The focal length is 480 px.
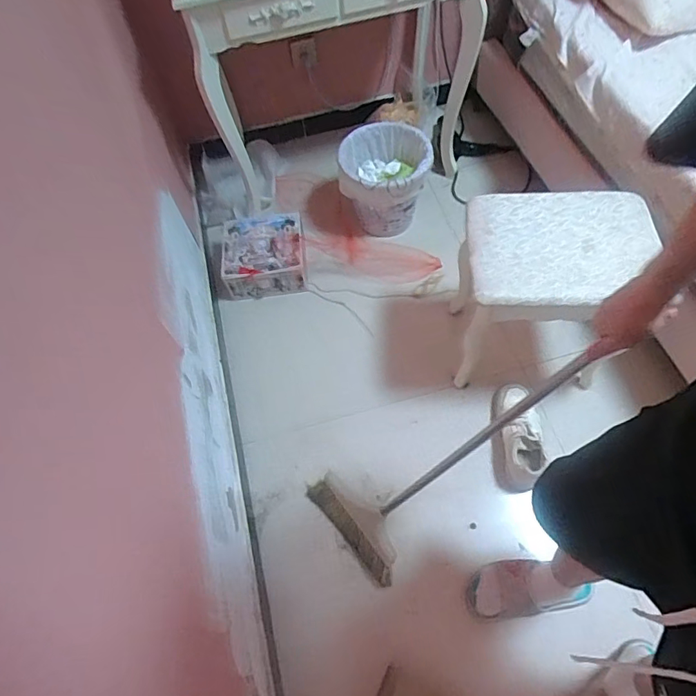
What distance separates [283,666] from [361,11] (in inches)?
59.19

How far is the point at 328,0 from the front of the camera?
1.10 metres

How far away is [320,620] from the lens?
105.1 cm

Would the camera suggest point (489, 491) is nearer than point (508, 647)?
No

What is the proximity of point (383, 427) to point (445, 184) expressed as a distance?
0.95 m

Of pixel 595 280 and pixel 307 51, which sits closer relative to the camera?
pixel 595 280

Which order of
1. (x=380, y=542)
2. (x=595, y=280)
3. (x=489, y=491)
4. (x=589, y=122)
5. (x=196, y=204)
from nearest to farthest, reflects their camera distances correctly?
(x=595, y=280) < (x=380, y=542) < (x=489, y=491) < (x=589, y=122) < (x=196, y=204)

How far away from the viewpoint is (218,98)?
1.34 m

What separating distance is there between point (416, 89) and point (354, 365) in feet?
3.38

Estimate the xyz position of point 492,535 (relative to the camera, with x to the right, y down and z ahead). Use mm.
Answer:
(345, 448, 1149)

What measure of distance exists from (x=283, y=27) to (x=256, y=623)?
1374 millimetres

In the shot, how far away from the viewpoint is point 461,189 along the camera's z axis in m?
1.72

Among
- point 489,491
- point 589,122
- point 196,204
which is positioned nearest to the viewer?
point 489,491

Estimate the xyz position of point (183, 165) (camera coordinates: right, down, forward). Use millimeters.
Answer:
(-556, -617, 1627)

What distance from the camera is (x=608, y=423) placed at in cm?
108.1

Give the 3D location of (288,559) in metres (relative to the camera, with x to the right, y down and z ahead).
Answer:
(-0.142, 0.503, 1.145)

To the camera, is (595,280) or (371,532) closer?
(595,280)

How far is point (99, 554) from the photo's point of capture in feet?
4.26

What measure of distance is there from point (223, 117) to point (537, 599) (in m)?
1.50

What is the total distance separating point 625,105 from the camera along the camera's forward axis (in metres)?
1.14

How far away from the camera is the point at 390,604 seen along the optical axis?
3.502ft

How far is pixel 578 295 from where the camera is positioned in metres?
0.93

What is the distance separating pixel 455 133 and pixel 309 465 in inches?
47.91
